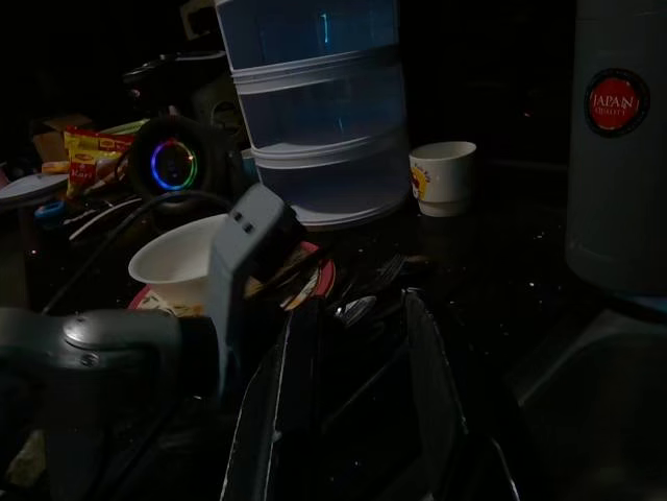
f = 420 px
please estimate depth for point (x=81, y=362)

21.4 cm.

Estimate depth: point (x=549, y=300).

37.6 cm.

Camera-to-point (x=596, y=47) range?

29.4 cm.

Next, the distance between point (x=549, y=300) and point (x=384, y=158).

27.0 cm.

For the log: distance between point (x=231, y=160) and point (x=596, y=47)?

46.6 cm.

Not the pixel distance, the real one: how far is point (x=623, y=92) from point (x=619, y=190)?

7.3 cm.

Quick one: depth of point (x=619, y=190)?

31.8 cm.

